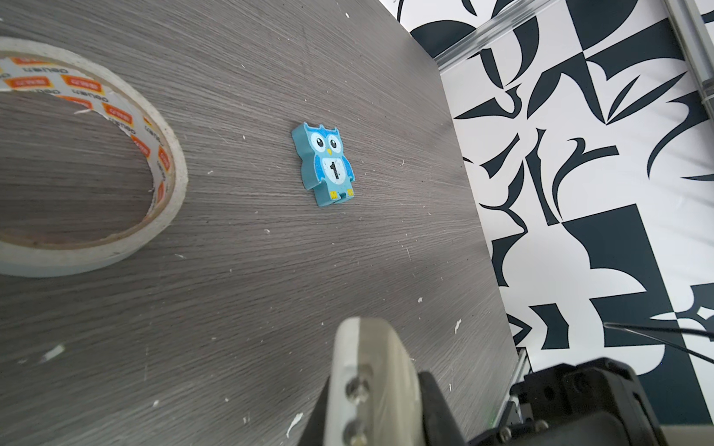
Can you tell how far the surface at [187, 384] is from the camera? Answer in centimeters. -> approximately 16.3 centimeters
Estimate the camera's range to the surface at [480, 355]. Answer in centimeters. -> approximately 47.2 centimeters
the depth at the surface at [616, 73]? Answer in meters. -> approximately 0.567 meters
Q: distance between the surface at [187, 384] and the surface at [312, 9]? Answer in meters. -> approximately 0.374 meters
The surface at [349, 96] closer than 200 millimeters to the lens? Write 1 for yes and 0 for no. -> 0
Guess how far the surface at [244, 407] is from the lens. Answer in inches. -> approximately 7.2 inches
